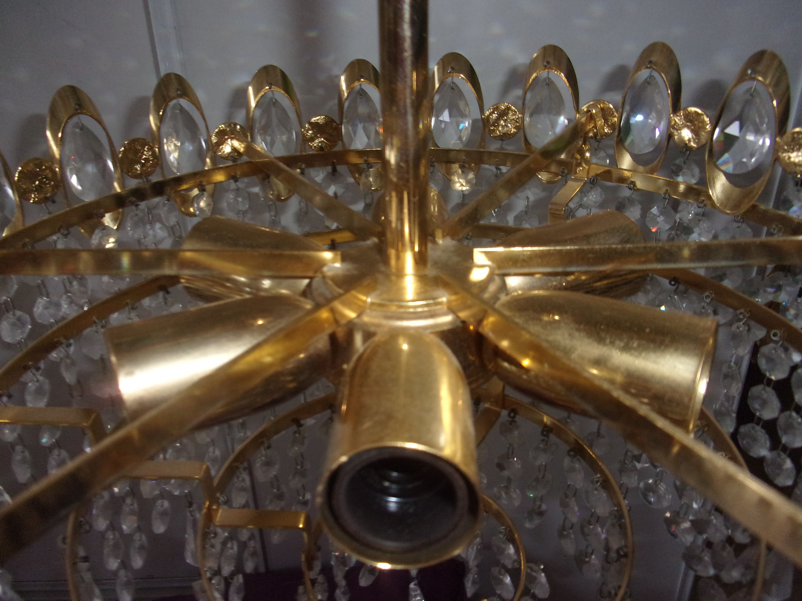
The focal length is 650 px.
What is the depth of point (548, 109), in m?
0.333
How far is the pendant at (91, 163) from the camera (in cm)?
40.5
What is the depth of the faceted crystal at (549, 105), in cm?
33.9
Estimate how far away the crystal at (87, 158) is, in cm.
40.5
